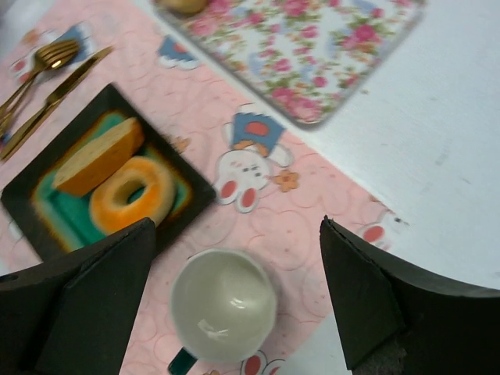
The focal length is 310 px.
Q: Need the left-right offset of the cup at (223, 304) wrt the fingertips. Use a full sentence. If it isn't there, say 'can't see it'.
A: The left-right offset of the cup at (223, 304) with respect to the end effector is 1.8 cm to the left.
